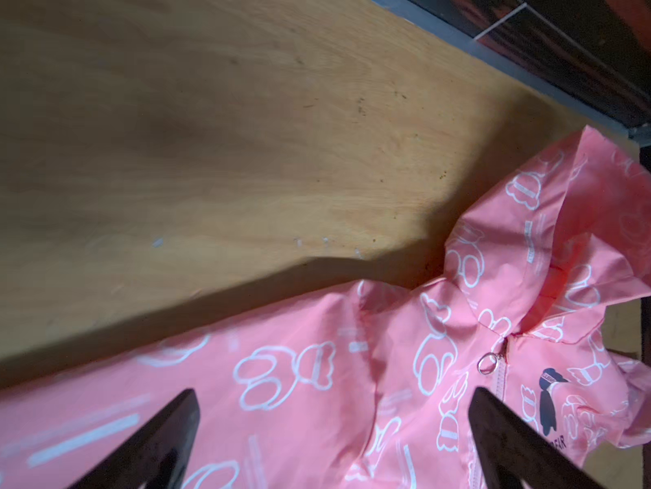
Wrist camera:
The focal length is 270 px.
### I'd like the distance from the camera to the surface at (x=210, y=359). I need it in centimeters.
From the lens, the surface at (x=210, y=359) is about 16.1 centimeters away.

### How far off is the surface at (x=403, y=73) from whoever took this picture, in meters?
Along the camera's viewing axis, the surface at (x=403, y=73) is 0.263 meters out.

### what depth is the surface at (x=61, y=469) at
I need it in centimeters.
In this image, the depth of the surface at (x=61, y=469) is roughly 13.6 centimeters.

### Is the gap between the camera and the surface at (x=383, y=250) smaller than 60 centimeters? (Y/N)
Y.

